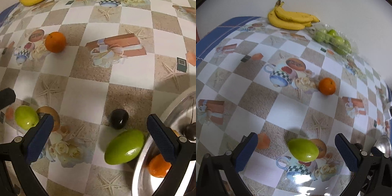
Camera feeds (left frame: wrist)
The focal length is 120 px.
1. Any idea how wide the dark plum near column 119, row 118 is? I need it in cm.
2.4
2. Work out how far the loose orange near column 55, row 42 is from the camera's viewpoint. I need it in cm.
18.3
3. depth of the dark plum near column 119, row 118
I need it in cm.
13.3
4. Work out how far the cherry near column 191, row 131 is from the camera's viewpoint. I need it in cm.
11.0
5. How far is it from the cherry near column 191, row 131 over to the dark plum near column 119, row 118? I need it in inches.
4.2
